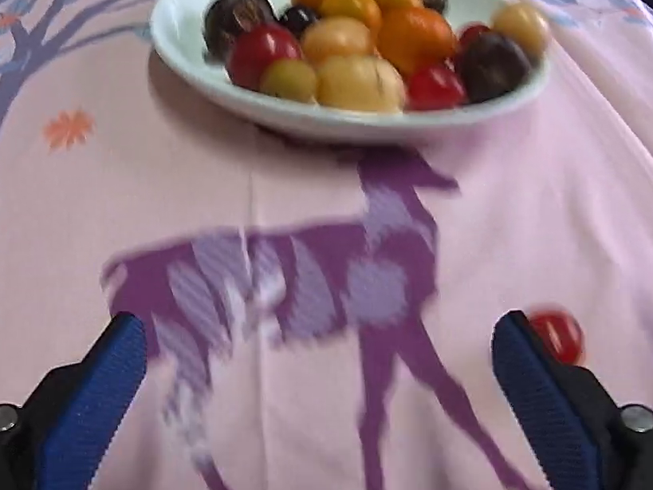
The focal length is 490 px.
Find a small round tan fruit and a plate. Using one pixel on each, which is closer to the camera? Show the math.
Small round tan fruit: at (350, 82), depth ≈ 21.9 cm
Plate: at (177, 17), depth ≈ 29.6 cm
Depths: 21.9 < 29.6
Closer to the camera: small round tan fruit
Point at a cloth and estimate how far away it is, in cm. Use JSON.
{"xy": [5, 176], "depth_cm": 21.9}
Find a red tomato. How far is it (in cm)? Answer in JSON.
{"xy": [270, 43], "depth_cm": 24.0}
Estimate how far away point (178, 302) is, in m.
0.180
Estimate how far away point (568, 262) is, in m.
0.204
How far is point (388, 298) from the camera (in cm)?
18.7
